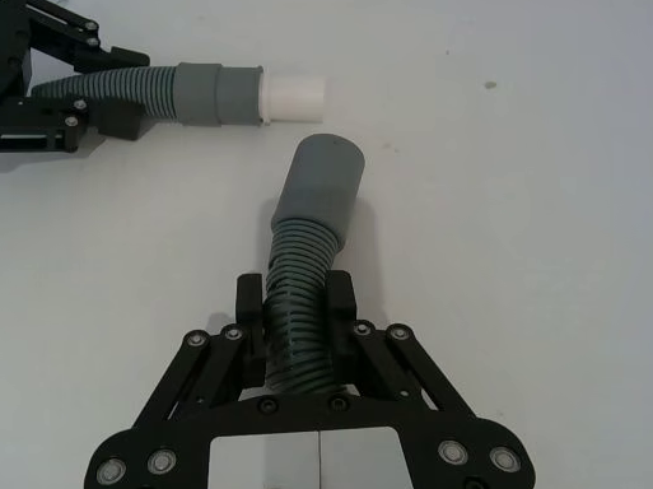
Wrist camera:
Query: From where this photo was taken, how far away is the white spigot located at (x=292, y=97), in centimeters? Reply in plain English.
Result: The white spigot located at (x=292, y=97) has a depth from the camera of 19.5 centimeters.
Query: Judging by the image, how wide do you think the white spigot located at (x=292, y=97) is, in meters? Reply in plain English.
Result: The white spigot located at (x=292, y=97) has a width of 0.017 meters.
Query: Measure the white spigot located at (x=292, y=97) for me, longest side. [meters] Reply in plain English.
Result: The maximum extent of the white spigot located at (x=292, y=97) is roughly 0.024 meters.
